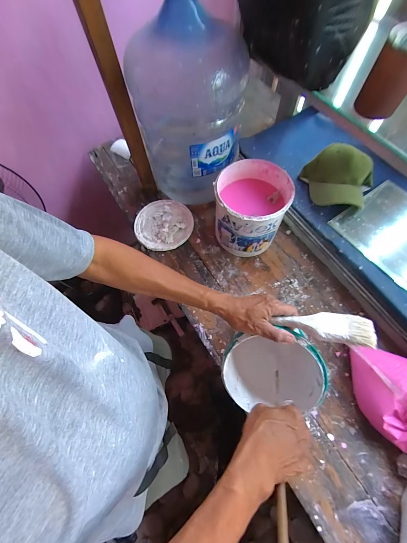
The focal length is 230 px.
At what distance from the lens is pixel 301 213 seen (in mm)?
681

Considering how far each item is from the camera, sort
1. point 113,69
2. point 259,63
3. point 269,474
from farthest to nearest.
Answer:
point 259,63
point 113,69
point 269,474

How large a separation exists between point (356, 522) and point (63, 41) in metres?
1.243

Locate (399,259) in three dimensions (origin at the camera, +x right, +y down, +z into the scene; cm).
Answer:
(84.5, -5.1, 99.5)

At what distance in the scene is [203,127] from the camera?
1.663ft

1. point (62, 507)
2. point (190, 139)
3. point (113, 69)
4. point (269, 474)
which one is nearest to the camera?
point (62, 507)

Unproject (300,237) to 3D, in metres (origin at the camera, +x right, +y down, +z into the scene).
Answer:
(0.286, -0.099, 0.680)

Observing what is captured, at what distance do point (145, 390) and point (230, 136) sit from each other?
0.582 metres

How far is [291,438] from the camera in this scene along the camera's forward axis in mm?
287

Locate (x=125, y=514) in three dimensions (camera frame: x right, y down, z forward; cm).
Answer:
(-11.7, 36.6, 34.8)

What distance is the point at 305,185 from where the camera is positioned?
0.743 metres

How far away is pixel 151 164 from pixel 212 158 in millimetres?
184

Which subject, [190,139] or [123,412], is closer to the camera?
[123,412]

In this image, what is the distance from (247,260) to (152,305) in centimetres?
85.8

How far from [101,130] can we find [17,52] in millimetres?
268

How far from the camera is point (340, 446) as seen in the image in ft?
1.604

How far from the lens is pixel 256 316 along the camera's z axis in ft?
1.202

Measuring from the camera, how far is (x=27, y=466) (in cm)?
18.6

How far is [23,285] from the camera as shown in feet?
0.692

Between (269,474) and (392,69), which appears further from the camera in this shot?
(392,69)

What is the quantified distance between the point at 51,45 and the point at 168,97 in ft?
1.450

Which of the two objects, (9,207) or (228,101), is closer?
(9,207)

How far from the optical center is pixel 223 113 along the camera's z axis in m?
0.495
